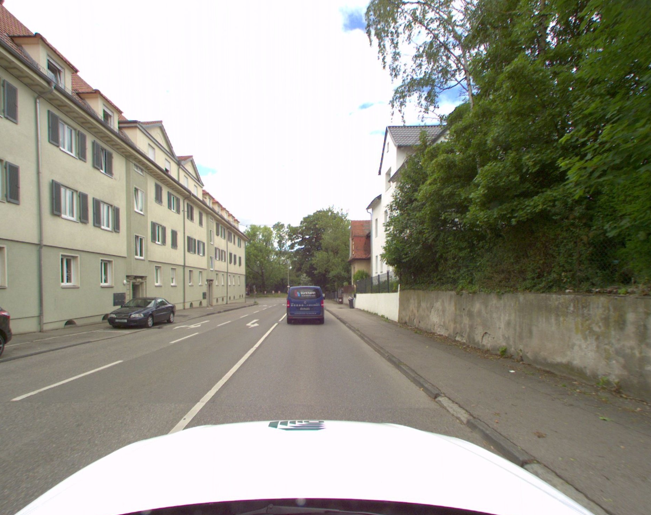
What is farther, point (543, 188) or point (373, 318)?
point (373, 318)

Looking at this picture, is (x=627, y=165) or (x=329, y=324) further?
(x=329, y=324)

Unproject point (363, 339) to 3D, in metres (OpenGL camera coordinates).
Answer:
(1.19, -2.70, -11.28)

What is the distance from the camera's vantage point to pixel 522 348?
23.8 feet

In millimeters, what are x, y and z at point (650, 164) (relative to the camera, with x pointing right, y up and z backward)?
(3674, 1014, -4436)

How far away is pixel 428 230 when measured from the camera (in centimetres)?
1127

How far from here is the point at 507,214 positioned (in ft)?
24.2

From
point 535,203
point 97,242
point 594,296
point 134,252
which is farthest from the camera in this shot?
point 134,252

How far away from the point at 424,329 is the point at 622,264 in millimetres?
7427

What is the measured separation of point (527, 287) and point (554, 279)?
2.06 ft

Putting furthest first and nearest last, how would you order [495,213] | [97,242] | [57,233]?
[97,242]
[57,233]
[495,213]

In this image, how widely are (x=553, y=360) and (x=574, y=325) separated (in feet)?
2.64

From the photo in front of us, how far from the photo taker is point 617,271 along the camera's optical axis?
5.85m

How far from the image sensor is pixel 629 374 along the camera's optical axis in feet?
16.2

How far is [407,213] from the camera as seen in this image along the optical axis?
45.7 ft

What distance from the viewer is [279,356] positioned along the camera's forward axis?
26.1ft

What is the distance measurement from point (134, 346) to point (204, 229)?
26.7 meters

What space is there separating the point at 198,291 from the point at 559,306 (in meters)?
30.8

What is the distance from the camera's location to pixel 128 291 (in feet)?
62.8

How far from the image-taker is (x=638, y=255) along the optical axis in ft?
18.1

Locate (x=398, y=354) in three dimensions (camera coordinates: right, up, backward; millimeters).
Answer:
(1684, -2274, -8083)

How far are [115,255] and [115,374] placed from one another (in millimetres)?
14144

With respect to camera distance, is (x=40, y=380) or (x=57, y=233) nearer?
(x=40, y=380)
